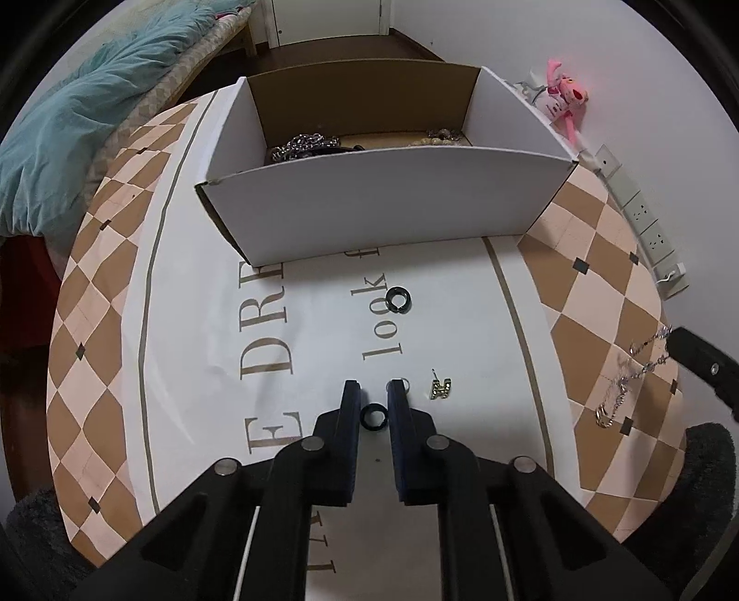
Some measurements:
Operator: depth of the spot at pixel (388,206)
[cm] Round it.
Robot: About 13 centimetres.
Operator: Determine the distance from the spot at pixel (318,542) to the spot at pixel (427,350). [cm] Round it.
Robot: About 11 centimetres.
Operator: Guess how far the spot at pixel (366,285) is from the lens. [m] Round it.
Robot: About 0.15 metres.
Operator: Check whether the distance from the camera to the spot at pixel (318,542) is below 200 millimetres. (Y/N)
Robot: Y.
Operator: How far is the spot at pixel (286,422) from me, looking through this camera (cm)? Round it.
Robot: About 12 centimetres.
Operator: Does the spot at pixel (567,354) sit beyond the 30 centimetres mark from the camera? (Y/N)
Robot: N.
